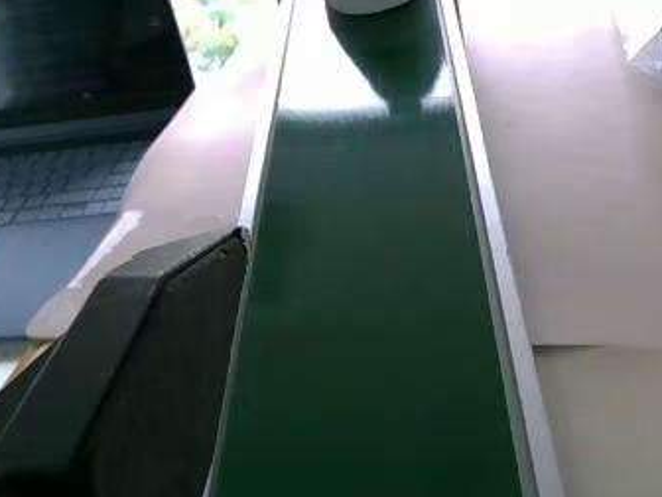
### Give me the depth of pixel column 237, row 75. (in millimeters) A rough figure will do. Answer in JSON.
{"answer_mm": 438}

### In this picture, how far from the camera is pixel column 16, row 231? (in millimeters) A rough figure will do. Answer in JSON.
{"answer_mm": 521}

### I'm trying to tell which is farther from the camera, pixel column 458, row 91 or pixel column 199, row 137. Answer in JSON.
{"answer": "pixel column 199, row 137"}

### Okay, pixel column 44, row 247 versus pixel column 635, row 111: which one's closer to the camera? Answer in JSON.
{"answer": "pixel column 635, row 111"}

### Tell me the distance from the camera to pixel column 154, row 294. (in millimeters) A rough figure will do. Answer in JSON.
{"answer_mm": 78}

